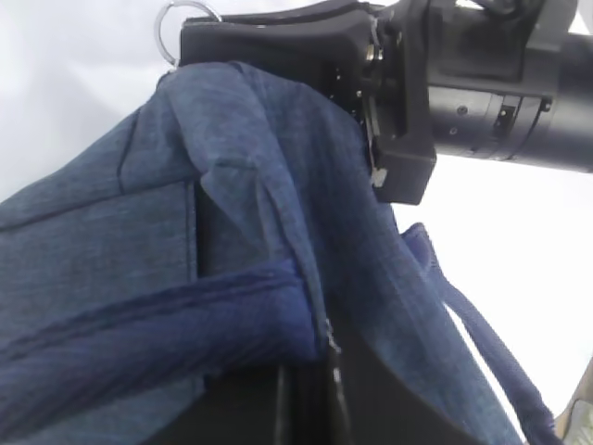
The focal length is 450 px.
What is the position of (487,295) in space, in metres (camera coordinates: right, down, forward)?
(0.169, 0.077, 0.405)

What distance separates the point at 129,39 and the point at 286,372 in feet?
0.909

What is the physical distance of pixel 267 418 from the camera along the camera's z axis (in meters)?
0.066

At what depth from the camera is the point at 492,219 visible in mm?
429

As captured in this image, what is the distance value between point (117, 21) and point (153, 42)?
0.024 metres

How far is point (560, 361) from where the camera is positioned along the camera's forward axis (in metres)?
0.439

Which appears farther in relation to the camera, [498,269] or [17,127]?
[498,269]

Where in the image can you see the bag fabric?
(283, 305)

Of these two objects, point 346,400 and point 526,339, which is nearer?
point 346,400

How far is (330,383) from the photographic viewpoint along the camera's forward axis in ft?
0.255

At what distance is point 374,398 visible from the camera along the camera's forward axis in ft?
0.237

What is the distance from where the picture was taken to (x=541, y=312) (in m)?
0.439

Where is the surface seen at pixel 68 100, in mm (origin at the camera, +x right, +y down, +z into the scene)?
(-134, -63, 270)

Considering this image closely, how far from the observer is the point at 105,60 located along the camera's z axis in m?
0.286

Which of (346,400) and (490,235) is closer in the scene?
(346,400)

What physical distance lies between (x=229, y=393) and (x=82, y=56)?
0.877 feet

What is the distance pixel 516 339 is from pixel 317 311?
38.4cm

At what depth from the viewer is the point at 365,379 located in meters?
0.078
